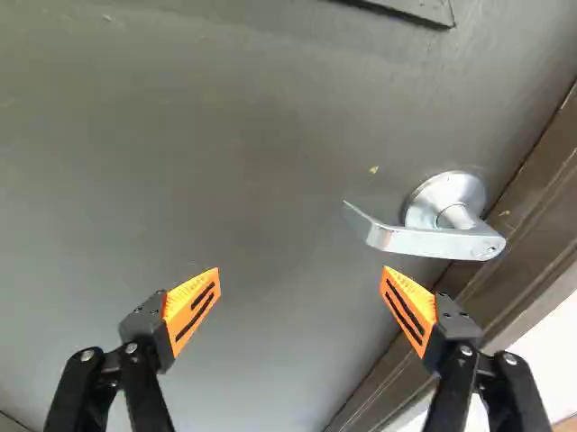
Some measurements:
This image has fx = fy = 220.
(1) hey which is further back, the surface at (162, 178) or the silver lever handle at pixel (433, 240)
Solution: the surface at (162, 178)
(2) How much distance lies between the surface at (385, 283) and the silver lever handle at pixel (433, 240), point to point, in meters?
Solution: 0.053 m
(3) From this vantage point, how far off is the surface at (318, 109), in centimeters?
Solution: 18.4 cm
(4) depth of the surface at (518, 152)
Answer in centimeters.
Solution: 21.3 cm
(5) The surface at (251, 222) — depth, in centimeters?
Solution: 24.1 cm
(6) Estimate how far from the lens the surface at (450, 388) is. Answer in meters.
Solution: 0.087 m
